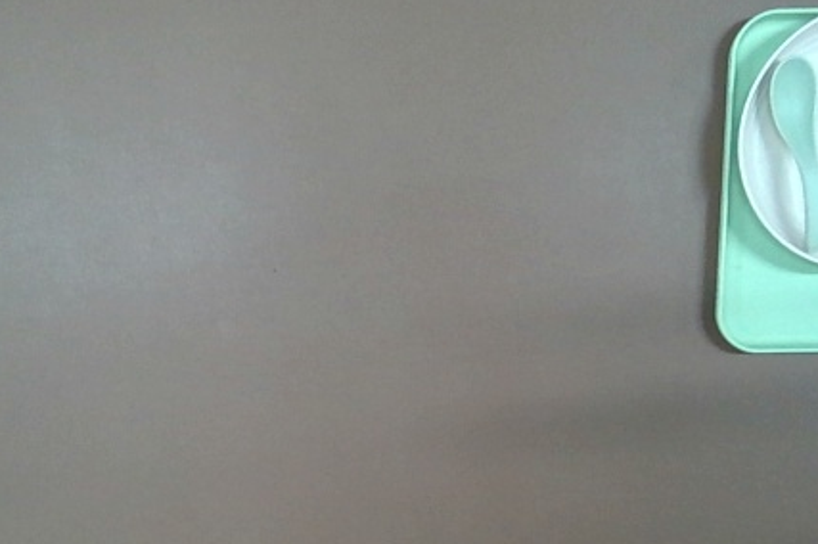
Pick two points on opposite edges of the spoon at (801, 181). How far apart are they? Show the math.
Physical size ≈ 15.1 cm
Endpoints: (789, 58), (808, 251)
Size in the image = √((808 - 789)² + (251 - 58)²) = 194 px
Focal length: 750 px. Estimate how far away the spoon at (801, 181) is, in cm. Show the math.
Distance from the camera = focal length × physical size / size in the image = 750 × 15.1 / 194 = 58.4 cm
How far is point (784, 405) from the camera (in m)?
0.62
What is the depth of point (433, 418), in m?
0.62
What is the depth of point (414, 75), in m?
0.58
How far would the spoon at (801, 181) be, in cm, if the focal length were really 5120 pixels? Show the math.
Distance from the camera = focal length × physical size / size in the image = 5120 × 15.1 / 194 = 398.5 cm
